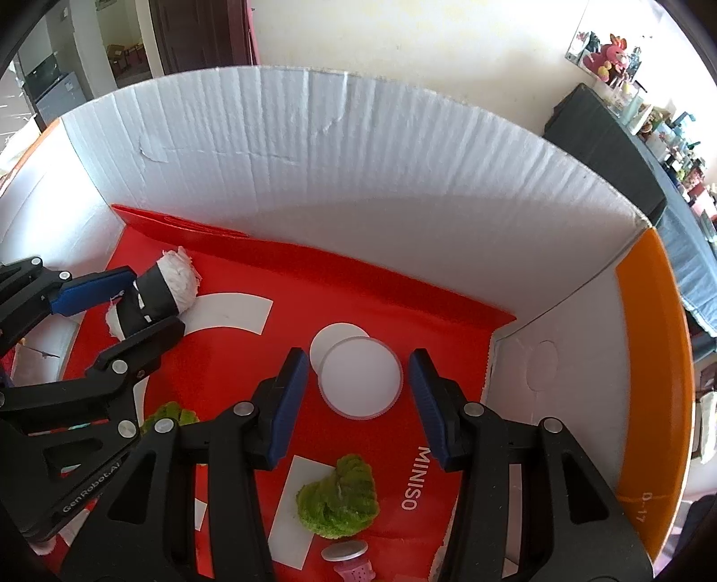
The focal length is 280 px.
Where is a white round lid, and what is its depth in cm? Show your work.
Location: (361, 378)
Opposite edges: (330, 348), (390, 408)
Span in the image = √((390 − 330)² + (408 − 348)²) = 85 px
True span ≈ 3.6 cm
Distance = focal length × true span / span in the image = 280 × 3.6 / 85 = 11.9 cm
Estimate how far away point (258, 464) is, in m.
0.060
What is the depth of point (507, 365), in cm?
12.3
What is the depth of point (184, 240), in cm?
13.9
